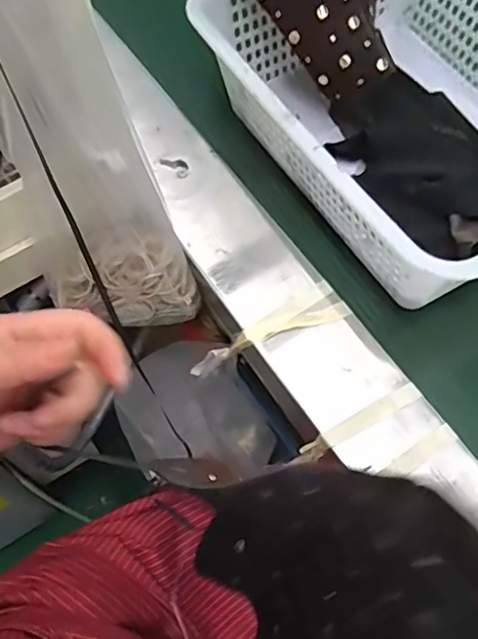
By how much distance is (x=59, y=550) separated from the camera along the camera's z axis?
482mm

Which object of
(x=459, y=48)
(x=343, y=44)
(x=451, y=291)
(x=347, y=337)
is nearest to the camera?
(x=347, y=337)

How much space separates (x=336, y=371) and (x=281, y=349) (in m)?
0.048

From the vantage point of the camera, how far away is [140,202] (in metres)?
0.479

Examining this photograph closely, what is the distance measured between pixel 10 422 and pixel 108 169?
0.249 meters

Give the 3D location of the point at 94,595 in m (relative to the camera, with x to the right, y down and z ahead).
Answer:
(-0.129, 0.245, 0.444)

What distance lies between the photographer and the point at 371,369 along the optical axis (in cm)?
44.5

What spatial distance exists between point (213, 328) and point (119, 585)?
0.934ft

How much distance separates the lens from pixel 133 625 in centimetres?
43.3

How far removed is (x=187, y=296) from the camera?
50.5 cm

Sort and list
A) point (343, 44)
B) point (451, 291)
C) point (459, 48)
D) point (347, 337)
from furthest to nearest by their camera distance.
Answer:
1. point (459, 48)
2. point (343, 44)
3. point (451, 291)
4. point (347, 337)

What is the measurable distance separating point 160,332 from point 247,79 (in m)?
0.347

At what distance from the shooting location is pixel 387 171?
572mm

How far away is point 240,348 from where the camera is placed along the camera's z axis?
0.484 meters

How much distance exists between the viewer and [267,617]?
1.190ft

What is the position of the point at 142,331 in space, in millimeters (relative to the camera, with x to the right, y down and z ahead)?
(-133, 23, 749)

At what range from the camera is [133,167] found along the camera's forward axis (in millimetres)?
458

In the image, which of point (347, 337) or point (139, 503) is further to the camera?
point (139, 503)

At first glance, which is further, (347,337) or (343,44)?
(343,44)

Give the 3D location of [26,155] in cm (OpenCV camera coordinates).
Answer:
(-16.2, -11.9, 43.2)

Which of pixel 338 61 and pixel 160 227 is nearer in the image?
pixel 160 227

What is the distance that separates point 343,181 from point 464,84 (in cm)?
28.1

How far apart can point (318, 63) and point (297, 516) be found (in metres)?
0.479
